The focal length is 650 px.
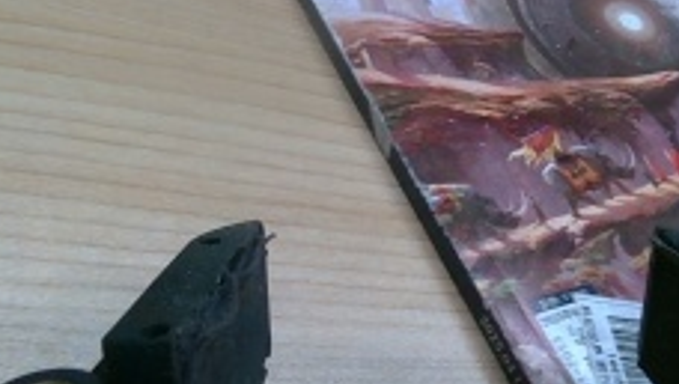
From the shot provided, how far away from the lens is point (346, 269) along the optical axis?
14.0 centimetres

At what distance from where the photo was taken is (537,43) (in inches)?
8.35

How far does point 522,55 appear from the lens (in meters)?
0.205

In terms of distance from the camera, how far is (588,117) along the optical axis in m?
0.193

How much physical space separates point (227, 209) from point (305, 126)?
3.5 cm

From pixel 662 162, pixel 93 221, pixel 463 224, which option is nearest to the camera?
pixel 93 221

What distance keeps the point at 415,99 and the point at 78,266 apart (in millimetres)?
96

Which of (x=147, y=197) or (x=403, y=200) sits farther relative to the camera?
(x=403, y=200)

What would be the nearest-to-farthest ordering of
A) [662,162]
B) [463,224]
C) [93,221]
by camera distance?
[93,221], [463,224], [662,162]

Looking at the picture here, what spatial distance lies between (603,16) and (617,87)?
0.036m

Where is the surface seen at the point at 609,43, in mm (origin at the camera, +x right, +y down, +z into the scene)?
(94, -52, 221)

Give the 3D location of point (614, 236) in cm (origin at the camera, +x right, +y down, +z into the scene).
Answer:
(7.3, 1.2, 16.4)

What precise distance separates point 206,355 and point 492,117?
0.130 meters

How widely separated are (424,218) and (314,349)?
0.152ft

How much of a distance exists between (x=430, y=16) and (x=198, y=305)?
0.509 ft

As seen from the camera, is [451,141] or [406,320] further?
[451,141]

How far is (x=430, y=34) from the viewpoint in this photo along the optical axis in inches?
7.86

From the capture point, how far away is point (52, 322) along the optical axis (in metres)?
0.114

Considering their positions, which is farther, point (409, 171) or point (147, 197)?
point (409, 171)

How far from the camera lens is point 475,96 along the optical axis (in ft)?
0.608

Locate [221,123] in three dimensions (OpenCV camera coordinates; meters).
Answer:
(-0.028, -0.016, 0.158)

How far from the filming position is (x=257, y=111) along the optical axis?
0.164m

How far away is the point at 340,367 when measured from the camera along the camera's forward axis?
0.405ft
